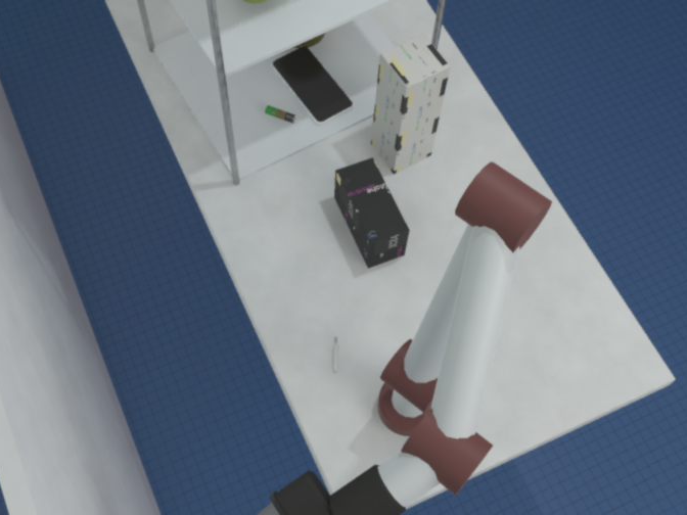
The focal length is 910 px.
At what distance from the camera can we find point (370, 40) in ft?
5.13

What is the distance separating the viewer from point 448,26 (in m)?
2.62

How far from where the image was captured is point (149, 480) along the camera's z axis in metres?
2.01

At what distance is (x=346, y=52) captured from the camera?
5.086 ft

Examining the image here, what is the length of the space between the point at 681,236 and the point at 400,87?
1334 millimetres

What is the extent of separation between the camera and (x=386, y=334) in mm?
1329

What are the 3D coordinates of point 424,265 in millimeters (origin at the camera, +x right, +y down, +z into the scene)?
(123, 12, 1381)

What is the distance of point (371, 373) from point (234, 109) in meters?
0.50

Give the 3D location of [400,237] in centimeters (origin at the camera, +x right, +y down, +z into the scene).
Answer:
(8.2, -2.9, 132.3)

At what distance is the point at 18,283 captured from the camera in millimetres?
1166

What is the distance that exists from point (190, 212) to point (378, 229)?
1.10 meters

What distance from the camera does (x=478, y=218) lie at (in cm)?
89.3

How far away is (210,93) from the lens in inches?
59.20

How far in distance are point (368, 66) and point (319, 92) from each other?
0.10m

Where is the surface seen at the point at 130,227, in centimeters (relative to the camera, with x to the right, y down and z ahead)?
(-54.0, -7.6, 229.7)

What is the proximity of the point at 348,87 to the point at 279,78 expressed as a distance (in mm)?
116

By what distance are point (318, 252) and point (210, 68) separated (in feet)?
1.27

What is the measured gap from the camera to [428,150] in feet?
4.76
